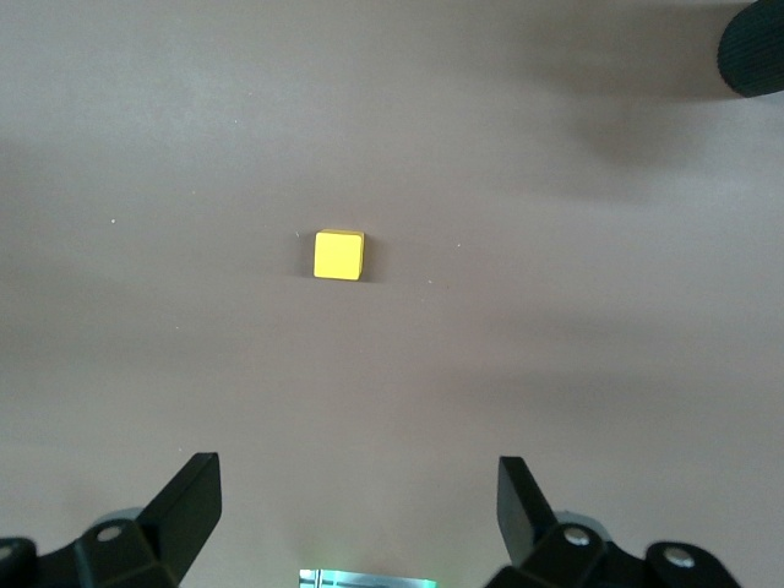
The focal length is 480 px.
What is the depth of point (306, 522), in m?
0.657
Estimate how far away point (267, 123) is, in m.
0.536
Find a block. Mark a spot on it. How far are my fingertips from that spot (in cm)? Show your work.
Where the fingertips would meet: pixel (363, 468), depth ≈ 16.4 cm
Block: pixel (338, 248), depth ≈ 51.6 cm
Forward = object depth - fingertip depth = 51.6 - 16.4 = 35.2 cm
Right of the fingertips ≈ -5.0 cm
Down from the fingertips ≈ -11.2 cm
Straight-line distance = √(forward² + right² + down²) = √(35.2² + (-5.0)² + (-11.2)²) = 37.3 cm
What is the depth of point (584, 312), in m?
0.583
